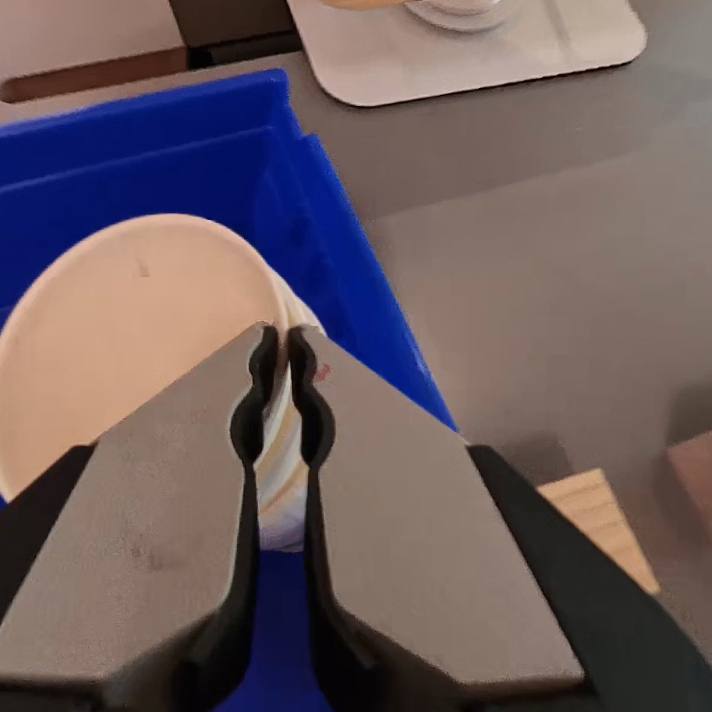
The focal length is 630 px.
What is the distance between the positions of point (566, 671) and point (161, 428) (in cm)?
6.4

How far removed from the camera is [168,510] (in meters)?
0.080

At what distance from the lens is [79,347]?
166mm

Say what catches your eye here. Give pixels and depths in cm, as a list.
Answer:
- blue bin (23, 157): 24.0 cm

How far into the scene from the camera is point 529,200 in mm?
388

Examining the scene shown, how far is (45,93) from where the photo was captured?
1.193ft

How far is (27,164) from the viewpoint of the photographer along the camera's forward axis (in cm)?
24.3

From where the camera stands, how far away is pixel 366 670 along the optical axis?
0.224 feet

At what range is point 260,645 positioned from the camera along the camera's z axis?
26.3 centimetres

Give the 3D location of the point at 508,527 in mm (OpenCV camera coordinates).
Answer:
(19, 23, 84)

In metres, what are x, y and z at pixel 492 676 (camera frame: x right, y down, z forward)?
(0.013, 0.033, 0.065)

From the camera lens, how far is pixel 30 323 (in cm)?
16.1
